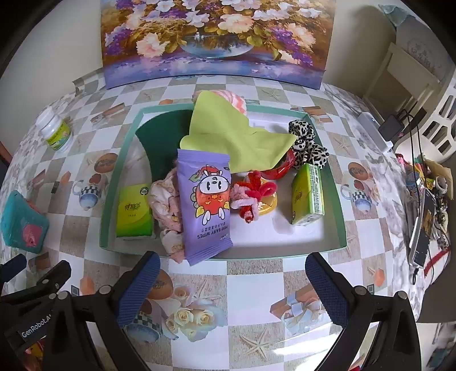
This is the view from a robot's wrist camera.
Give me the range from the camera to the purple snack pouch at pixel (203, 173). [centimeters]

15.1 centimeters or so.

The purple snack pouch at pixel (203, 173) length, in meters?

About 0.100 meters.

